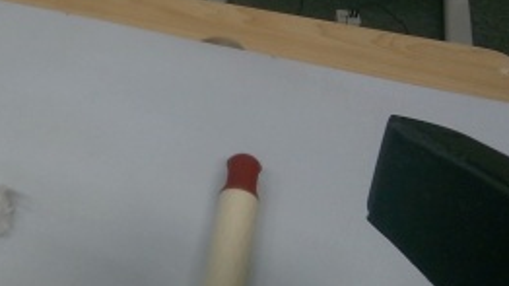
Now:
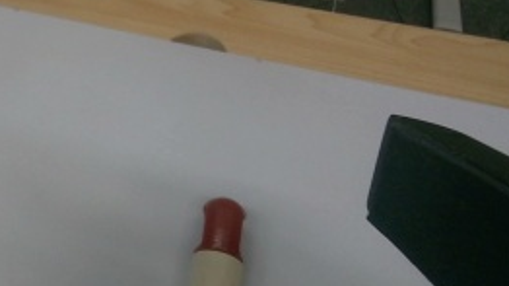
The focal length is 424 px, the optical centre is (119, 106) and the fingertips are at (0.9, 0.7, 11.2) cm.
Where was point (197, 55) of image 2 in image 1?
[220, 52]
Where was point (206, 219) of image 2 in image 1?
[229, 170]
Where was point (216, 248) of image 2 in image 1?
[238, 187]
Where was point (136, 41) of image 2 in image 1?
[169, 40]
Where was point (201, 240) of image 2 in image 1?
[224, 184]
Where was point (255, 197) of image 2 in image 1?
[269, 159]
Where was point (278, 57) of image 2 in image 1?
[290, 57]
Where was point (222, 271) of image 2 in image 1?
[242, 204]
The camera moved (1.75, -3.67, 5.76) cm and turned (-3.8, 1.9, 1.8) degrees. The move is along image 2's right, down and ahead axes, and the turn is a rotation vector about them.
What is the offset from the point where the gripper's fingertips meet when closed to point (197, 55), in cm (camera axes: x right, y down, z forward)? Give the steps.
Match in image 1: (220, 52)
Lens distortion: small
With the camera's turn undone = (220, 52) rotated by (3.8, -1.9, -1.8) degrees = (204, 21)
Parallax in y = 21 - 55 = -34 px
Pixels from centre = 21 - 106 = -85 px
Depth = (focal length * move down - pixels from centre * move ahead) / parallax = (424 * (-3.67) - (-85) * 5.76) / (-34) = (-1556.08 - (-489.6)) / (-34) = -1066.48 / (-34) = 31.4 cm
Right of the camera = (x - centre x) * depth / focal length = (197 - 119) * 31.4 / 424 = 5.8 cm
Down from the camera = (y - centre y) * depth / focal length = (55 - 106) * 31.4 / 424 = -3.8 cm
From the fingertips = (right, down, depth) - fingertips = (5.8, -3.8, 31.4) - (0.9, 0.7, 11.2) = (4.9, -4.5, 20.2) cm
If I closed now, would that point be between the fingertips? no
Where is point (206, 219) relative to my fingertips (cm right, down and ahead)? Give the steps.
Match in image 1: (229, 170)
Lens distortion: small
With the camera's turn undone = (229, 170) rotated by (3.8, -1.9, -1.8) degrees = (215, 138)
Parallax in y = 138 - 219 = -81 px
Pixels from centre = 138 - 106 = 32 px
Depth = (focal length * move down - pixels from centre * move ahead) / parallax = (424 * (-3.67) - 32 * 5.76) / (-81) = (-1556.08 - 184.32) / (-81) = -1740.4 / (-81) = 21.5 cm
Right of the camera = (x - centre x) * depth / focal length = (206 - 119) * 21.5 / 424 = 4.4 cm
Down from the camera = (y - centre y) * depth / focal length = (219 - 106) * 21.5 / 424 = 5.7 cm
From the fingertips = (right, down, depth) - fingertips = (4.4, 5.7, 21.5) - (0.9, 0.7, 11.2) = (3.5, 5.0, 10.3) cm
If I closed now, would that point be between the fingertips? no
